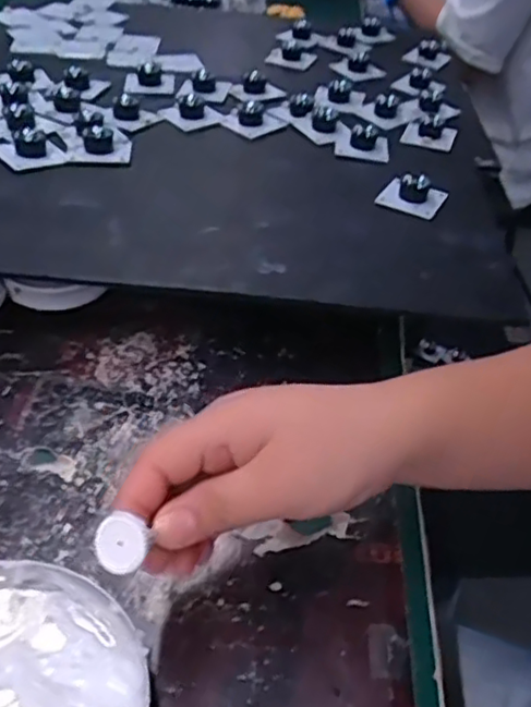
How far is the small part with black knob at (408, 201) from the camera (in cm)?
49.0
